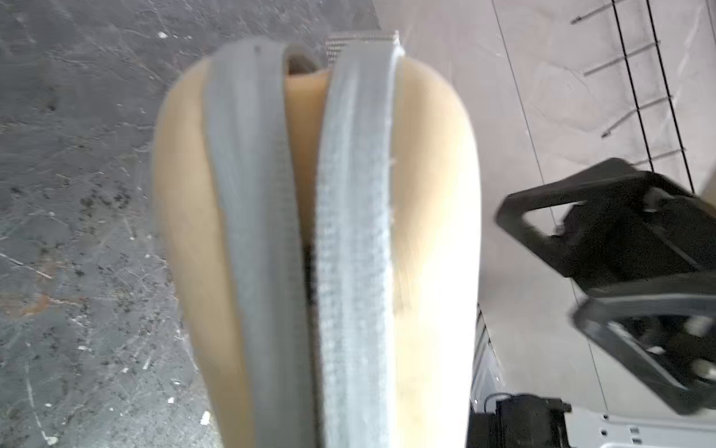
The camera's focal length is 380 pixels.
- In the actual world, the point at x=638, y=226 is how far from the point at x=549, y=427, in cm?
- approximately 33.4 cm
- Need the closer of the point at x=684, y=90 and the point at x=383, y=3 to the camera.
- the point at x=684, y=90
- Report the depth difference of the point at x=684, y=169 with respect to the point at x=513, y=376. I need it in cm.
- approximately -19.1 cm
